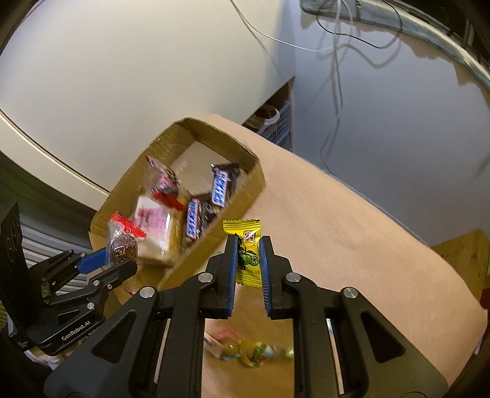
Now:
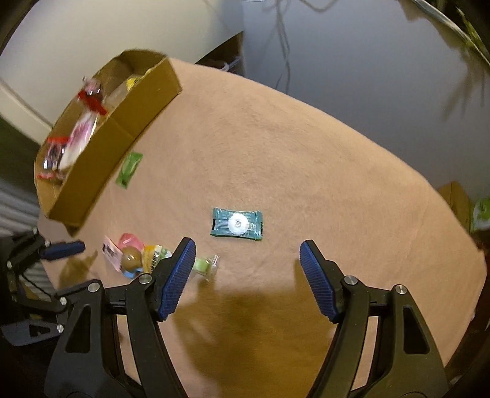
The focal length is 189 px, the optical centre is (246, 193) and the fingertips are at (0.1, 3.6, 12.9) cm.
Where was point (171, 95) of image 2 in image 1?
[256, 193]
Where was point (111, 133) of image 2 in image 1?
[205, 247]
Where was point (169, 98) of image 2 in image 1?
[255, 197]
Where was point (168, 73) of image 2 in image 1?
[259, 177]
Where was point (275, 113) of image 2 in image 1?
[355, 228]
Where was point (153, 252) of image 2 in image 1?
[255, 346]
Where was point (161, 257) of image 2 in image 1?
[262, 350]
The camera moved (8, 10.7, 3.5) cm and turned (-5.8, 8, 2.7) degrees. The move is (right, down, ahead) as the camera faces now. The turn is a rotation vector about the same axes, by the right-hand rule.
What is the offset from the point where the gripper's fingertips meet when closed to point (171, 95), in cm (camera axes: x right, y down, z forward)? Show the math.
In image 1: (256, 193)
Lens distortion: too large to triangulate
Depth ≈ 21.4 cm
Right of the camera ≈ -10.0 cm
Down from the camera ≈ -13.2 cm
Offset = (right, down, depth) - fingertips = (-10.0, -13.2, 21.4) - (0.1, 3.6, 12.9) = (-10.1, -16.8, 8.5) cm
Between the fingers? no
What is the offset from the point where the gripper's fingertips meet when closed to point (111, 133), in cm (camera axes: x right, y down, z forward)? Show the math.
In image 1: (205, 247)
Lens distortion: too large to triangulate
Depth ≈ 16.4 cm
Right of the camera ≈ -15.3 cm
Down from the camera ≈ -6.7 cm
Offset = (right, down, depth) - fingertips = (-15.3, -6.7, 16.4) - (0.1, 3.6, 12.9) = (-15.4, -10.3, 3.5) cm
Between the fingers? no
